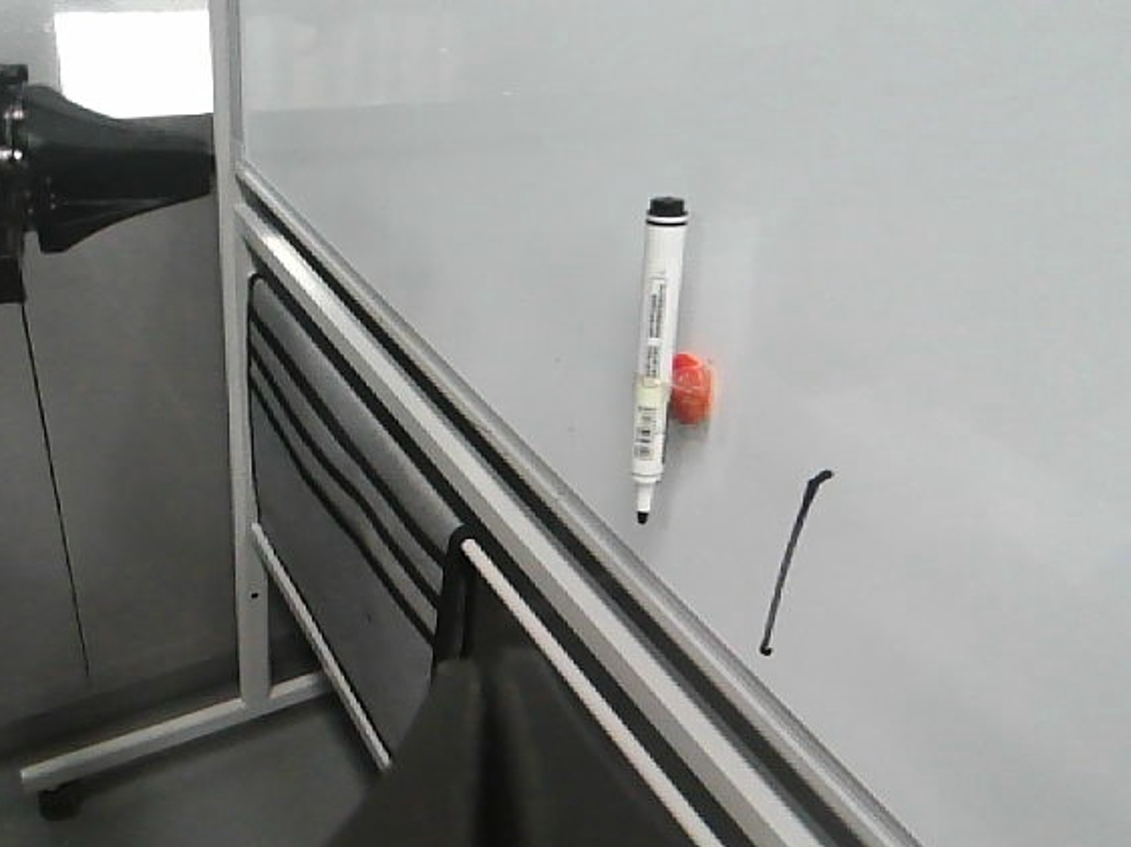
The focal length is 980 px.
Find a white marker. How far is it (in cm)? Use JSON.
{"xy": [669, 216], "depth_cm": 38.6}
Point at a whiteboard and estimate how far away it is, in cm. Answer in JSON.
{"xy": [900, 176], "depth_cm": 30.5}
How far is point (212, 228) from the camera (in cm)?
95.8
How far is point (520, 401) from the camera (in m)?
0.53
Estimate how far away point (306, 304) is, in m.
0.76
